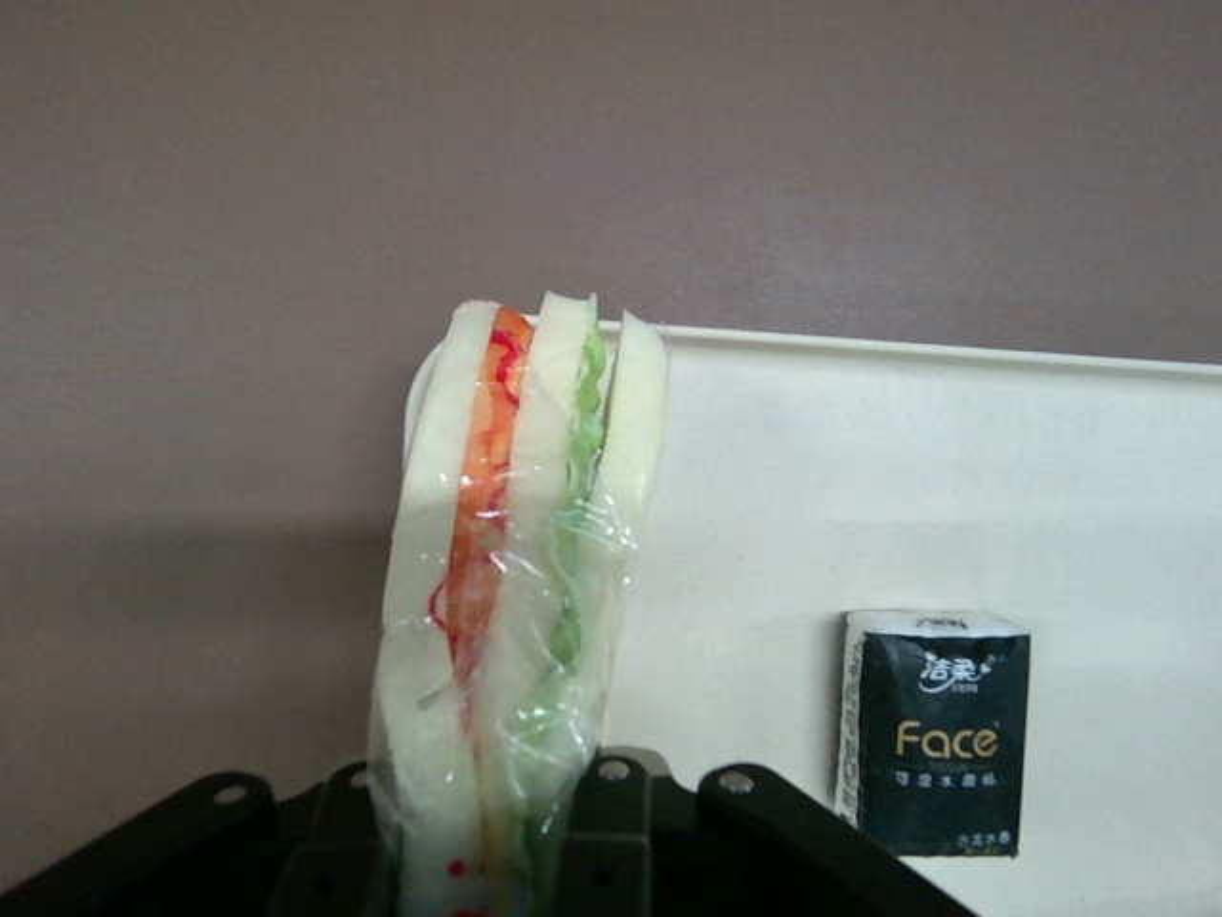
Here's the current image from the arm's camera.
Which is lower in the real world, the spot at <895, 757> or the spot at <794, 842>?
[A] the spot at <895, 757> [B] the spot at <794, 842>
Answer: [A]
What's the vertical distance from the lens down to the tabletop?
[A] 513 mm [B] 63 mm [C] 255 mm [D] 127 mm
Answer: [C]
